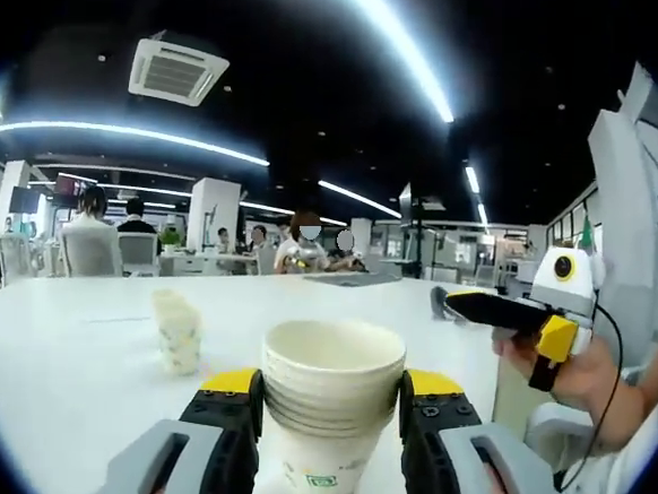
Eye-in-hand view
Okay, the point at (372, 173) versus the point at (458, 162): which one's closer to the camera?
Pretty sure it's the point at (458, 162).
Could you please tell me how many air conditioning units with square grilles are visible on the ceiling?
There is one air conditioning unit with a square grille on the ceiling.
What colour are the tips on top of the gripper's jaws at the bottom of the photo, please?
Bright yellow
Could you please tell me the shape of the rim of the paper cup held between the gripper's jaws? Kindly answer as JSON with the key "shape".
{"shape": "round"}
Which is closer: the spot near (178, 334), the point at (297, 296)?
The spot near (178, 334) is the nearer one.
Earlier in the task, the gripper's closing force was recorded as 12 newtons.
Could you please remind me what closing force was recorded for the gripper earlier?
The recorded closing force was 12 newtons.
